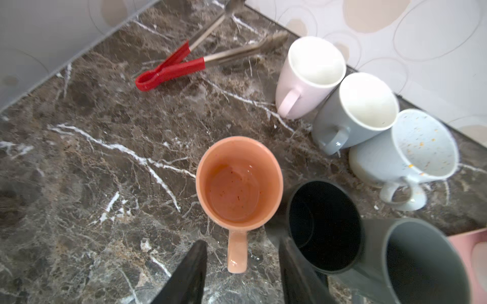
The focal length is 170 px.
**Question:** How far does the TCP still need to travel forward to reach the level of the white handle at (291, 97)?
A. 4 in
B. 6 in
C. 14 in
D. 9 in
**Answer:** B. 6 in

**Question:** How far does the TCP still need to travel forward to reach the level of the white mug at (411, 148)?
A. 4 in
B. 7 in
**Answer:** B. 7 in

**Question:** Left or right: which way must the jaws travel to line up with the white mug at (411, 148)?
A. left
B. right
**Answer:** B. right

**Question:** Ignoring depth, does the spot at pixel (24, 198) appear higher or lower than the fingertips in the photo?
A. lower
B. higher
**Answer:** B. higher

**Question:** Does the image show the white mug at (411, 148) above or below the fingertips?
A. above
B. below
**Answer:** A. above

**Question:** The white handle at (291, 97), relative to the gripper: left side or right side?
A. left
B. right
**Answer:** B. right

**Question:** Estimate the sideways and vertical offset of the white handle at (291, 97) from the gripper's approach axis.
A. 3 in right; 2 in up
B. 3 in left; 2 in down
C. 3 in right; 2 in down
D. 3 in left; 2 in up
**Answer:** A. 3 in right; 2 in up

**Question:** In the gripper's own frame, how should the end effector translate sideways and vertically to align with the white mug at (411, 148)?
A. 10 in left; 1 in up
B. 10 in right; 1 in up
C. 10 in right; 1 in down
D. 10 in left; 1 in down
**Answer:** C. 10 in right; 1 in down

